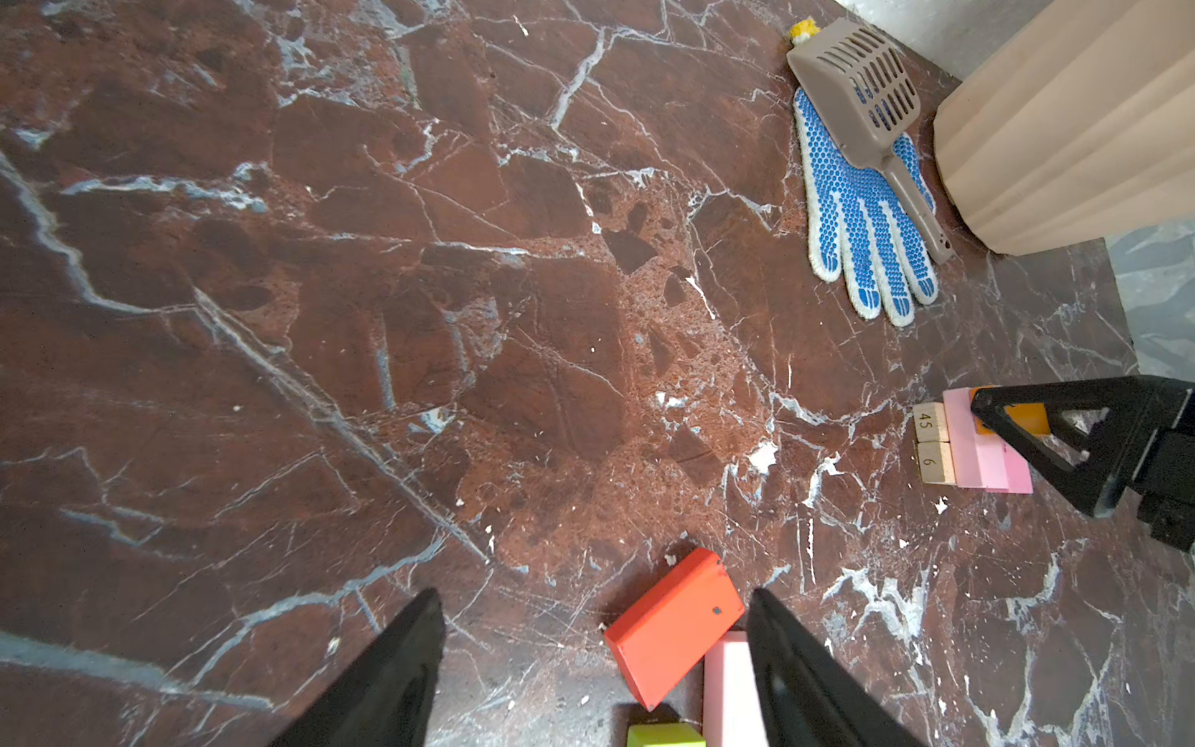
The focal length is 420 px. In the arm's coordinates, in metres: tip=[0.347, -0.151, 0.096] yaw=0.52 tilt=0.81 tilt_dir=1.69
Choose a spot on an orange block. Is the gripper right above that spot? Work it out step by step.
Orange block: pixel (661, 636)
Where the gripper would land: (509, 560)
Gap right in the picture ≈ 0.063 m
Gap up in the picture ≈ -0.029 m
Picture right, in the arm's axes = (cos(yaw), sin(yaw)) = (cos(0.52), sin(0.52)) = (0.868, 0.497)
Picture up, in the arm's axes = (-sin(yaw), cos(yaw)) = (-0.497, 0.868)
Move = gap right × picture right + gap up × picture up = 0.063 × (0.868, 0.497) + (-0.029) × (-0.497, 0.868) = (0.069, 0.006) m
Target = tip + move = (0.347, -0.151) + (0.069, 0.006) = (0.416, -0.145) m
Length of the move = √(0.069² + 0.006²) = 0.069 m
Lined up (within 0.02 m)? 0.069 ≥ 0.02, so no
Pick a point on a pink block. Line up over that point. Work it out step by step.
Pink block: pixel (732, 719)
Where the gripper would land: (509, 560)
Gap right in the picture ≈ 0.097 m
Gap up in the picture ≈ -0.064 m
Picture right, in the arm's axes = (cos(yaw), sin(yaw)) = (cos(0.52), sin(0.52)) = (0.868, 0.497)
Picture up, in the arm's axes = (-sin(yaw), cos(yaw)) = (-0.497, 0.868)
Move = gap right × picture right + gap up × picture up = 0.097 × (0.868, 0.497) + (-0.064) × (-0.497, 0.868) = (0.116, -0.007) m
Target = tip + move = (0.347, -0.151) + (0.116, -0.007) = (0.463, -0.158) m
Length of the move = √(0.116² + (-0.007)²) = 0.116 m
Lined up before moving (within 0.02 m)? 0.116 ≥ 0.02, so no
